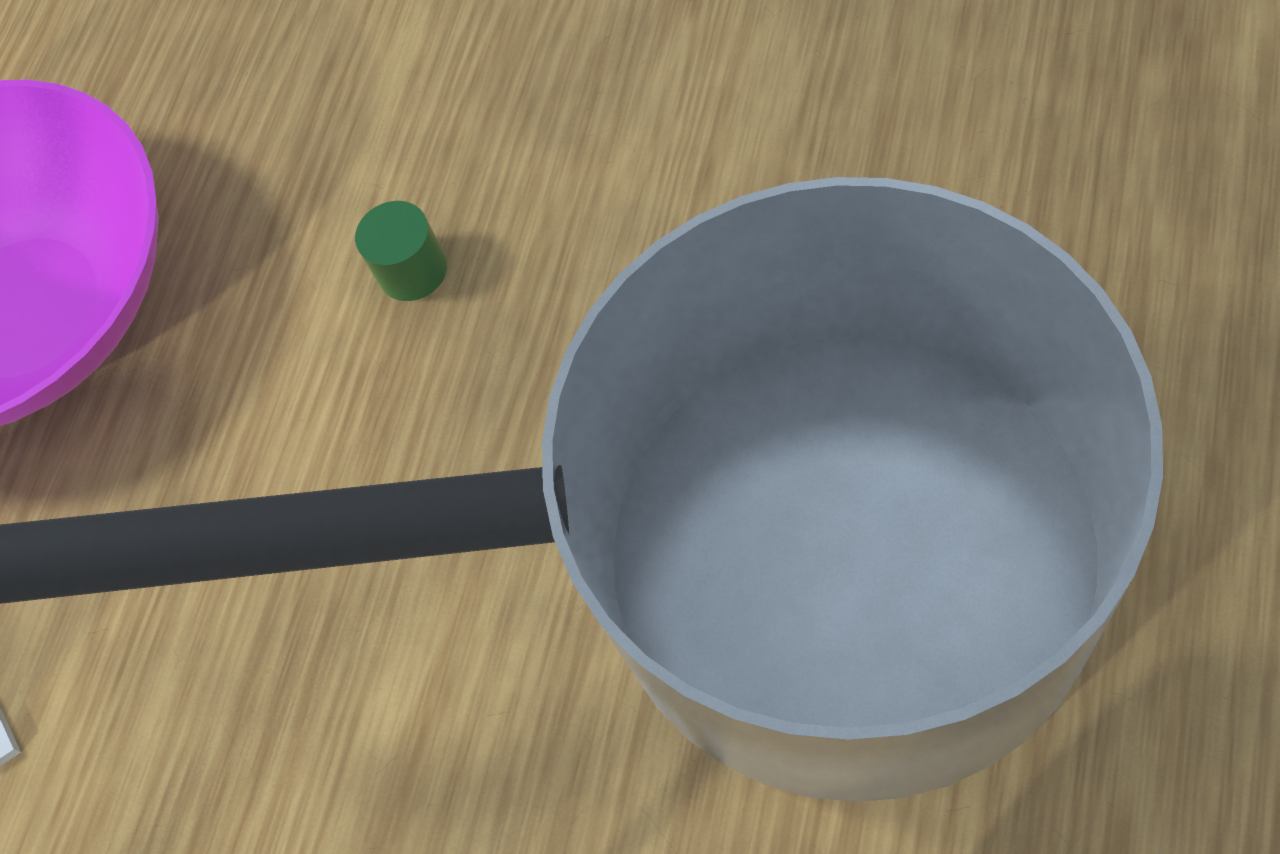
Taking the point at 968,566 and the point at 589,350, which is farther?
the point at 968,566

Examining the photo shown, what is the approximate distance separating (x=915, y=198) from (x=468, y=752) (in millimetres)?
227

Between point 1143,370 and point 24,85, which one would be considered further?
point 24,85

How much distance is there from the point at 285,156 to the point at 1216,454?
0.373 metres

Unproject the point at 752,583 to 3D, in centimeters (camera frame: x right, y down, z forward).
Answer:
(3.7, 5.2, 49.0)

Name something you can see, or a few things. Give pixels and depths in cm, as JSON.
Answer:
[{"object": "pot", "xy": [780, 487], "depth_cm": 50.3}]

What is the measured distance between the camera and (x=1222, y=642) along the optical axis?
1.518ft

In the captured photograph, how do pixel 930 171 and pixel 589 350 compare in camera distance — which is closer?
pixel 589 350

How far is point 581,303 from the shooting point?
21.66 inches

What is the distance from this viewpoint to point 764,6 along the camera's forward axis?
596 millimetres

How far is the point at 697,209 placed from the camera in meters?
0.560

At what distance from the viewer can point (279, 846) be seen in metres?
0.480

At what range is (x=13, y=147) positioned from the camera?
591 mm

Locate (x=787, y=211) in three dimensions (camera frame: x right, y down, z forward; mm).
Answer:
(45, -66, 453)

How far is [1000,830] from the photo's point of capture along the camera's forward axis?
44.9 centimetres

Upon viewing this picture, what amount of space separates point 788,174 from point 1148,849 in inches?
10.62

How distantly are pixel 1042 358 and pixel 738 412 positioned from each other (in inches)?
4.18

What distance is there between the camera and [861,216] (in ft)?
1.495
